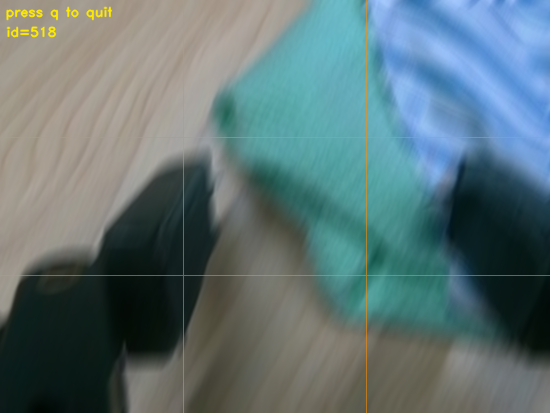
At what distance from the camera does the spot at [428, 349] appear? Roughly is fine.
97 millimetres
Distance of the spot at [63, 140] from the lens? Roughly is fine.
121 millimetres
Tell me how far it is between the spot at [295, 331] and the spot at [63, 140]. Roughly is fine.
80 millimetres
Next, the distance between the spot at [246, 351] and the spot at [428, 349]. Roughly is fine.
41 millimetres
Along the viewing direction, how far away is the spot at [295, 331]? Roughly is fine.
99 millimetres
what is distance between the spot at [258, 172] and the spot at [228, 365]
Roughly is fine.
43 millimetres
